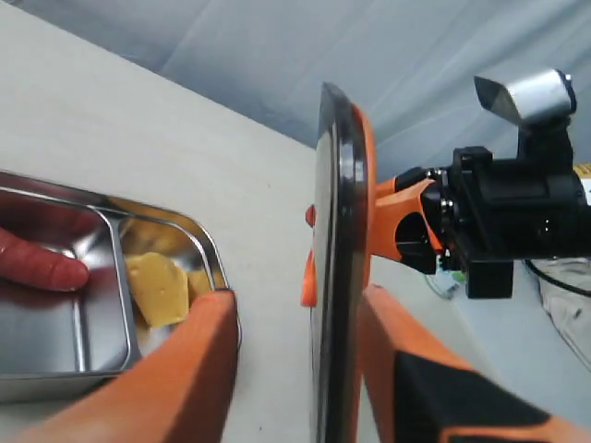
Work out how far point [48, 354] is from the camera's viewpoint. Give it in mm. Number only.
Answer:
315
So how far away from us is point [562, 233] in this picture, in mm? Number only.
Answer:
271
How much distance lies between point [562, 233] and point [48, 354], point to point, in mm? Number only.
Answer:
341
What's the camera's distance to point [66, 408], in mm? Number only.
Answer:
299
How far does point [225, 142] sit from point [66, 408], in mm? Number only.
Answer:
463
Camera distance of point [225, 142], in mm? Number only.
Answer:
701
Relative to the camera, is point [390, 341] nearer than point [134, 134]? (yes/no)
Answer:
Yes.
